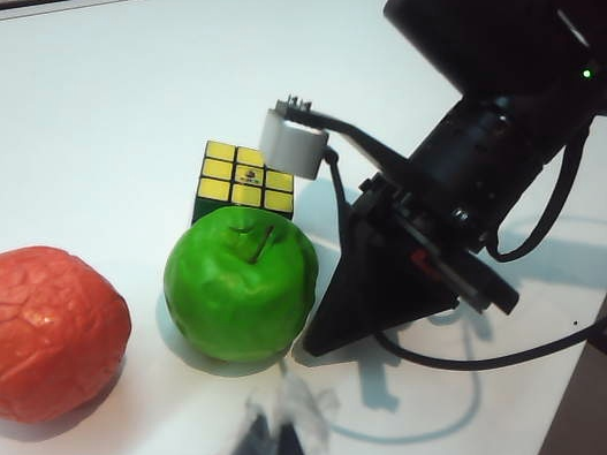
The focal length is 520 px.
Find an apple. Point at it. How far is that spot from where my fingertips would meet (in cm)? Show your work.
Where the fingertips would meet: at (270, 439), depth ≈ 9.5 cm
Apple: at (241, 268), depth ≈ 25.1 cm
Ahead = object depth - fingertip depth = 25.1 - 9.5 = 15.6 cm
Right of the fingertips ≈ -3.0 cm
Down from the fingertips ≈ -1.9 cm
Straight-line distance = √(ahead² + right² + down²) = √(15.6² + (-3.0)² + (-1.9)²) = 16.0 cm
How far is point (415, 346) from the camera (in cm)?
33.3
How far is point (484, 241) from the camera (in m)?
0.26
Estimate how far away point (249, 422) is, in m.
0.27
